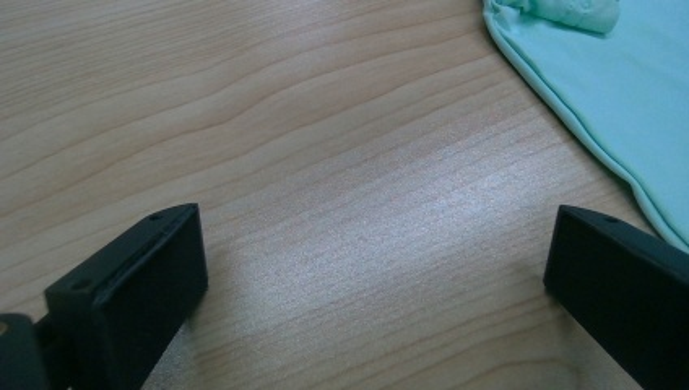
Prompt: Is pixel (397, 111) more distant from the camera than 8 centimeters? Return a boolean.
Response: True

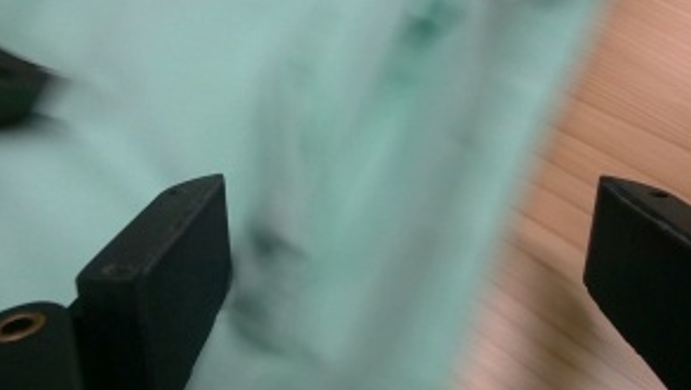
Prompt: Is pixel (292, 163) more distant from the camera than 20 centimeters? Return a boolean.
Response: False

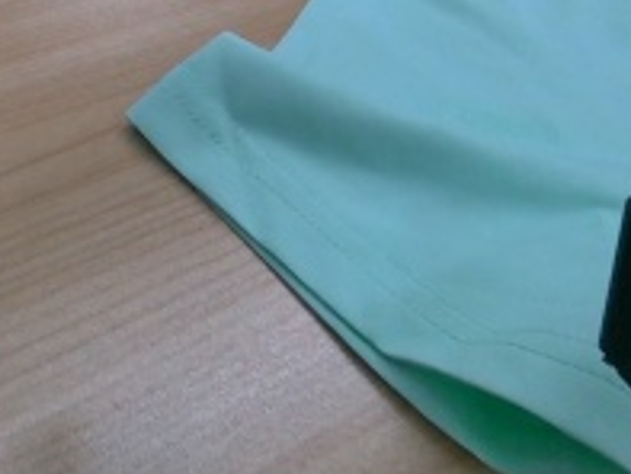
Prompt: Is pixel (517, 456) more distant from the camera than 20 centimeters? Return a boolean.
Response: False

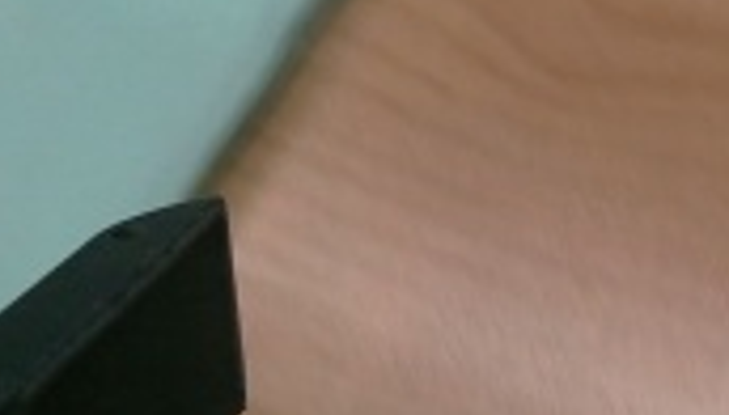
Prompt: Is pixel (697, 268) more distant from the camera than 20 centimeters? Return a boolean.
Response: False

